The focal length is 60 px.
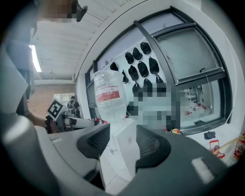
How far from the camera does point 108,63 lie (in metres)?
1.36

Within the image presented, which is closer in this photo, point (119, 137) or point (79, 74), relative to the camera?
point (119, 137)

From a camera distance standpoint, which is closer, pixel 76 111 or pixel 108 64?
pixel 108 64

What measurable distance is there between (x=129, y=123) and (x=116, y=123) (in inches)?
4.47

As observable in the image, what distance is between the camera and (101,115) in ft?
1.55

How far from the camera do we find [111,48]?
4.110 feet

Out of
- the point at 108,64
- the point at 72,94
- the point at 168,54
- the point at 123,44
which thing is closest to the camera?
the point at 168,54

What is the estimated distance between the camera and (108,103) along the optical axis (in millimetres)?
427

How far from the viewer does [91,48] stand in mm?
1237

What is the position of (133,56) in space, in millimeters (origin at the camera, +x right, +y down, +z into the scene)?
(171, -723, 902)

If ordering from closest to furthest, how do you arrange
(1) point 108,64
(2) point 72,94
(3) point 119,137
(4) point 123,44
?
1. (3) point 119,137
2. (4) point 123,44
3. (1) point 108,64
4. (2) point 72,94

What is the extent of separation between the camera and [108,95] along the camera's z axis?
1.403 ft

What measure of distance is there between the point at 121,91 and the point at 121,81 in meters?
0.08

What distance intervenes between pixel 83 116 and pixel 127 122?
2.37m

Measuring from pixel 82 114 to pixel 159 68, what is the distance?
2.88 metres

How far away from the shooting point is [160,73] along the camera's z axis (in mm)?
701

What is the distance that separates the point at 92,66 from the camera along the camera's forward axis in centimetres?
200.7

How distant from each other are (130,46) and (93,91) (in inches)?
68.18

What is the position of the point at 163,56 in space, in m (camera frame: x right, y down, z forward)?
(0.517, -0.527, 0.572)

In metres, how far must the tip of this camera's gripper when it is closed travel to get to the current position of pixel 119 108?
0.35

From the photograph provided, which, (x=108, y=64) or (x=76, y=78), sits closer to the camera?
(x=108, y=64)

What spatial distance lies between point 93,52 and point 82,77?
1.33m

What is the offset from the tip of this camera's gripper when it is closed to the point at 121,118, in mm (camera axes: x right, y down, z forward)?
(-15, 122, 364)

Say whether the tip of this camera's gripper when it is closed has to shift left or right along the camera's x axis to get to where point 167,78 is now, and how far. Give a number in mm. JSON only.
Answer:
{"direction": "right", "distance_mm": 541}

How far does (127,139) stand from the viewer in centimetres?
38.6

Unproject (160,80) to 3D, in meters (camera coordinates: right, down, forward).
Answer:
(0.493, -0.218, 0.678)

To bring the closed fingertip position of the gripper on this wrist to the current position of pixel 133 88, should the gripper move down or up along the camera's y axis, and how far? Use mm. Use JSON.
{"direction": "up", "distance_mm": 187}
